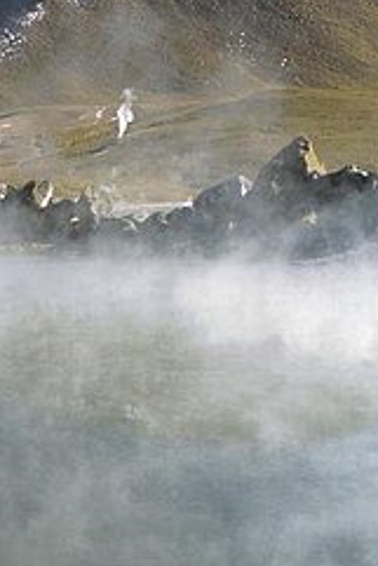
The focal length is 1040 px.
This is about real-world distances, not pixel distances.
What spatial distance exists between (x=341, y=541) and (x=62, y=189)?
1326 inches

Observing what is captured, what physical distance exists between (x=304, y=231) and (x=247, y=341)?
41.0ft

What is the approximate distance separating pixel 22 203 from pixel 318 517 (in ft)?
87.2

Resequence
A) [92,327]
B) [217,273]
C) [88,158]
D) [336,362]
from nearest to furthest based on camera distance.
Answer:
[336,362] < [92,327] < [217,273] < [88,158]

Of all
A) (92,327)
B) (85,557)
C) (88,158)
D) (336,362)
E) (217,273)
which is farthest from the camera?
(88,158)

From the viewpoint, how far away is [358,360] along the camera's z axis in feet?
39.3

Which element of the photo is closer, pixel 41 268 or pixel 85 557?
pixel 85 557

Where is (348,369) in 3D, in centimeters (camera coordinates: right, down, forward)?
(173, 94, 1144)

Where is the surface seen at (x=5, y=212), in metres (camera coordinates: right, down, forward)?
(-5.79, -2.23, 32.54)

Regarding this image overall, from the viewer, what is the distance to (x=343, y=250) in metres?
23.9

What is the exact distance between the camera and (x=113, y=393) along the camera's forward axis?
10338 millimetres

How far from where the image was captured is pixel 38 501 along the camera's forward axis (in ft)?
23.4

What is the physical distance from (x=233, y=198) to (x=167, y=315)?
12835 millimetres

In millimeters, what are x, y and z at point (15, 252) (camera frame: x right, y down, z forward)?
(-4888, -862, 28981)

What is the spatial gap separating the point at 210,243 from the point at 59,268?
453 cm

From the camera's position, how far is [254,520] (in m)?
6.76

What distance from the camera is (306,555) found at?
6.14 metres

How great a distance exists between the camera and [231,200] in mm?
28010

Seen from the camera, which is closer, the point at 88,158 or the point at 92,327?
the point at 92,327

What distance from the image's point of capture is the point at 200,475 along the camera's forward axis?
7.68 meters

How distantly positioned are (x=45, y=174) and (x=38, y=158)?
11.2 m

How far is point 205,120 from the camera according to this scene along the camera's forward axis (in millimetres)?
70867

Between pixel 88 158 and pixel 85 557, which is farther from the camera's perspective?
pixel 88 158
